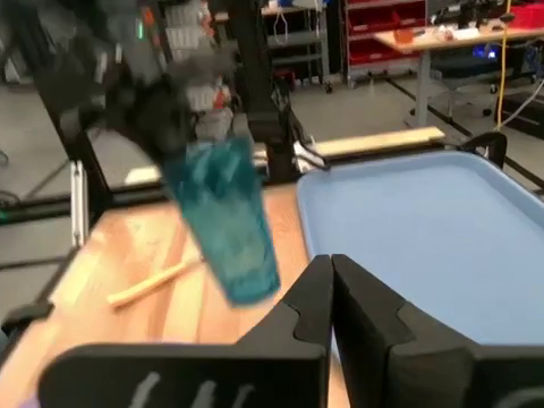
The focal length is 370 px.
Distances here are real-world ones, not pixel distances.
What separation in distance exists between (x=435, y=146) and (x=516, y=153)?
1.967 m

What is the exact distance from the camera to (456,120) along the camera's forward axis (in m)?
2.759

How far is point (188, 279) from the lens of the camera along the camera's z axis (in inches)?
19.77

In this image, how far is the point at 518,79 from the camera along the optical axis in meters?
3.147

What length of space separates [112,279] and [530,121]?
2.809m

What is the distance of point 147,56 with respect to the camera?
0.303 metres

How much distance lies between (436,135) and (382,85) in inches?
128.16

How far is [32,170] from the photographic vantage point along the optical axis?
9.497 feet

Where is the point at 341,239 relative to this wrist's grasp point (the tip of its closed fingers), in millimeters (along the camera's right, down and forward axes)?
(83, 32, 415)

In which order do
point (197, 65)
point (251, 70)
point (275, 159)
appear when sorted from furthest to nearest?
point (275, 159) → point (251, 70) → point (197, 65)

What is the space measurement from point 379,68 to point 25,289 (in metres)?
3.373

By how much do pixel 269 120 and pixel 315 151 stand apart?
123 mm

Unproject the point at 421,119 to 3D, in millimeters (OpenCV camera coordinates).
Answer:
(1106, -626, 2689)

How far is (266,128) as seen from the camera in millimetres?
641

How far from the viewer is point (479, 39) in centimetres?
201.7

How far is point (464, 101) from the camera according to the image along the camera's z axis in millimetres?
3083

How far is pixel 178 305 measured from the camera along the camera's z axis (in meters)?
0.463

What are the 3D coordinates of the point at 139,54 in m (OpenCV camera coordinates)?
(-0.105, -0.119, 0.300)

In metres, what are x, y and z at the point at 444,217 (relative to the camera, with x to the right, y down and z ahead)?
(0.256, 0.019, 0.535)

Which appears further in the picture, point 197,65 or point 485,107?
point 485,107

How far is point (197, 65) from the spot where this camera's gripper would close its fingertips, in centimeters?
28.0

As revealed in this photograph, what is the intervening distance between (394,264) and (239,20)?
1.355ft

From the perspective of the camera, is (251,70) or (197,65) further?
(251,70)

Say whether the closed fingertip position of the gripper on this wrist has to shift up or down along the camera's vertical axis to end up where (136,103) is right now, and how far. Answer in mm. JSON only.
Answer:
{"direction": "up", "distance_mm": 103}

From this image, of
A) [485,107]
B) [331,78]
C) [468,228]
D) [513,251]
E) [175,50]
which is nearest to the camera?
[513,251]

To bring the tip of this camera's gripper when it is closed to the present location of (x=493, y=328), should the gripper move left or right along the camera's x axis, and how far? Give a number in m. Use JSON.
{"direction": "right", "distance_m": 0.211}

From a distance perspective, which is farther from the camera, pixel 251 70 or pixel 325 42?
pixel 325 42
